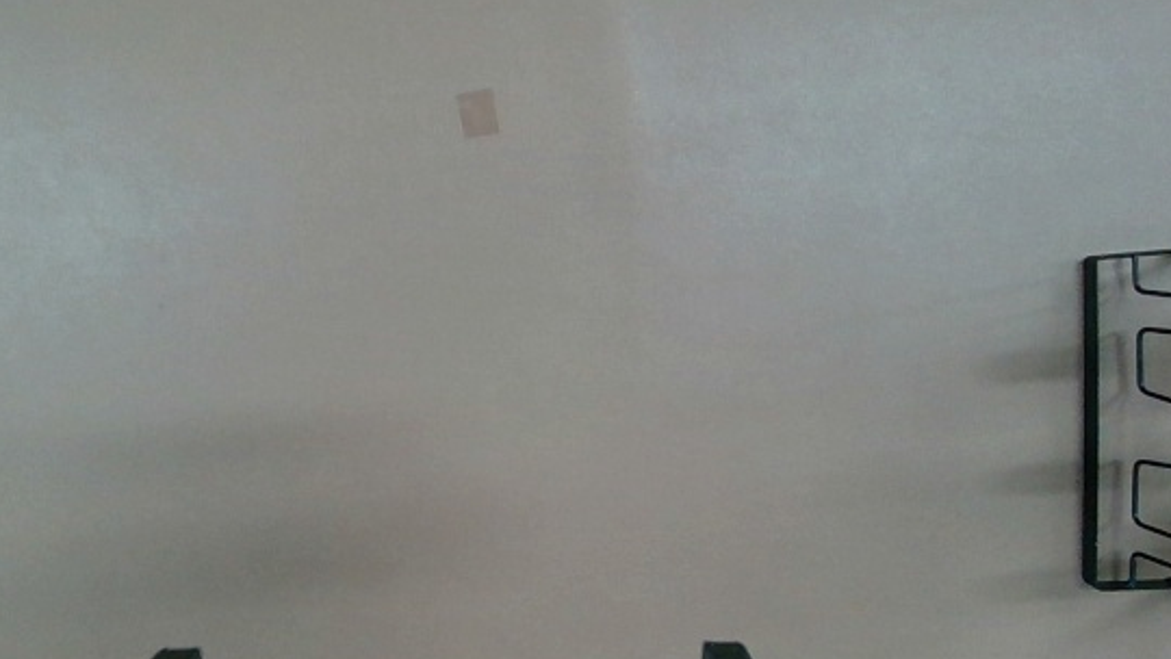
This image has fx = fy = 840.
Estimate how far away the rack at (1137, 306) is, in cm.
57.0
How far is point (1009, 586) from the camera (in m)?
0.57
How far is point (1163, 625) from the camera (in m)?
0.57
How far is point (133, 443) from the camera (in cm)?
58.5
